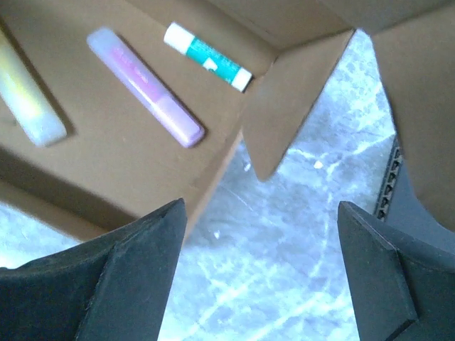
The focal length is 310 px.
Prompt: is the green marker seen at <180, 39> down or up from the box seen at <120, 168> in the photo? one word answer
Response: up

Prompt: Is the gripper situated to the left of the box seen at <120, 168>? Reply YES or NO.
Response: NO

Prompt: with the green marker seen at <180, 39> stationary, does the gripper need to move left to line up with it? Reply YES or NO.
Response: YES

